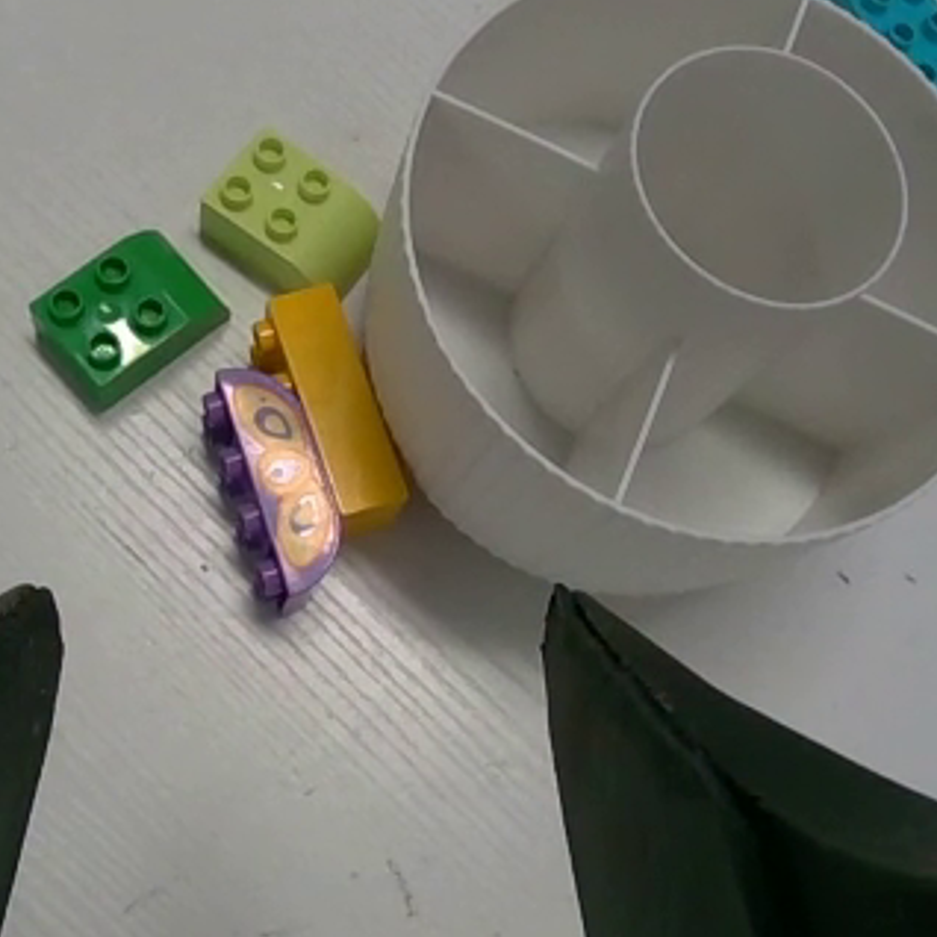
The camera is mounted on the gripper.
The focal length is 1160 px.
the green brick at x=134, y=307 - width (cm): 5
